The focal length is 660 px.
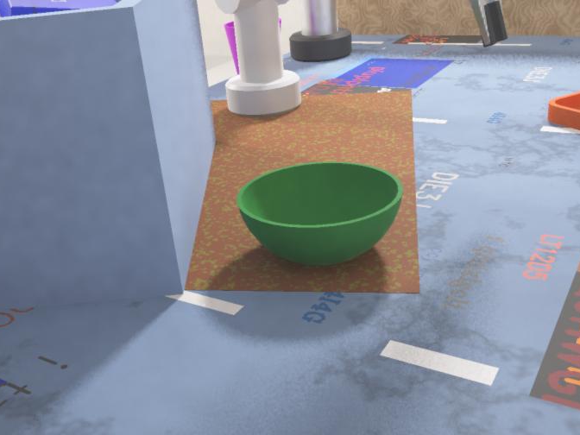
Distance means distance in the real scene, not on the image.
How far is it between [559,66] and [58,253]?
0.67m

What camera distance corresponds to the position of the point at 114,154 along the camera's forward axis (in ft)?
1.19

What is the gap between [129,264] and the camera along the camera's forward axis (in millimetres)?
393

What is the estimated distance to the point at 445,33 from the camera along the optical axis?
1068 millimetres

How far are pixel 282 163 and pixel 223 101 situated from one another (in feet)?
0.82

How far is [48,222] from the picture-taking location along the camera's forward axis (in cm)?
37.9

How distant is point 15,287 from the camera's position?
0.40 metres

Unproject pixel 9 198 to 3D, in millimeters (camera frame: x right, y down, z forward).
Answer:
(-160, -11, 372)

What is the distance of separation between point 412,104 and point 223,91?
25.8 cm

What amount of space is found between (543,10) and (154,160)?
2.657 feet

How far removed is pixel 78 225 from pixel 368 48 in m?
0.74

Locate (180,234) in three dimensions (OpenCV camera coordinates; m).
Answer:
(-0.069, 0.011, 0.413)

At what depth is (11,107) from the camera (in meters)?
0.35

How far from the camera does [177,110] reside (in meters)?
0.44

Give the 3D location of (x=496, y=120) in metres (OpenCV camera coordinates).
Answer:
(0.203, -0.095, 0.656)

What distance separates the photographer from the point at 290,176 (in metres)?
0.47

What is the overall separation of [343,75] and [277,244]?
535 millimetres

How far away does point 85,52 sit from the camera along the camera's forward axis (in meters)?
0.34
